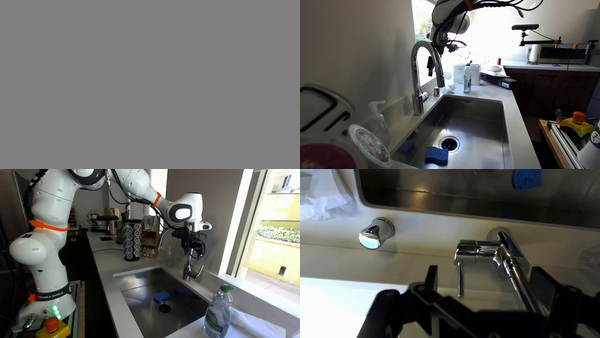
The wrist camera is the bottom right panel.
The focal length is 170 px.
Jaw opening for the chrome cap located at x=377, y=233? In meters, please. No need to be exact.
Best guess: 0.04 m.
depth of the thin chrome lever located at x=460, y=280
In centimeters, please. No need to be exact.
Somewhere near 28 cm.
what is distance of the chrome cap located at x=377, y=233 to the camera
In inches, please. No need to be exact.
Approximately 12 in.
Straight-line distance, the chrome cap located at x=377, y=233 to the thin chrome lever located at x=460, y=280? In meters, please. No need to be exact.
About 0.17 m apart.
